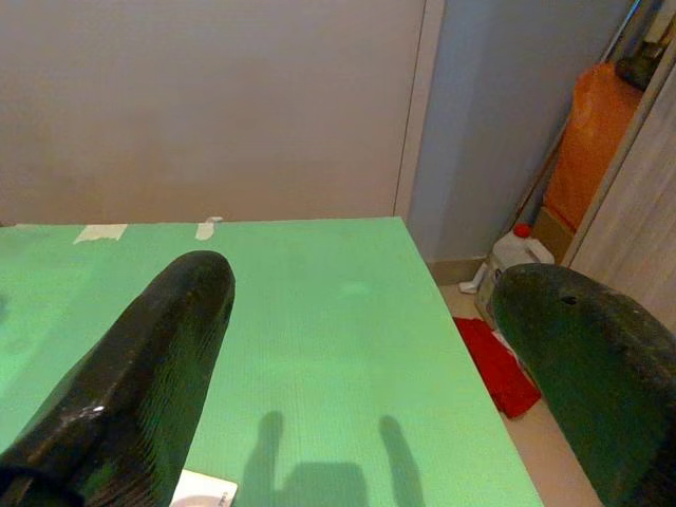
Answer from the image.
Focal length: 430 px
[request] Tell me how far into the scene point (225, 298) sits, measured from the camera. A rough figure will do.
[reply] 0.09 meters
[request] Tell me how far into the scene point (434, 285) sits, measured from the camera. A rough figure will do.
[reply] 0.42 meters
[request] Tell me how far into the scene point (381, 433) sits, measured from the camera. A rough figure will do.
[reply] 0.29 meters
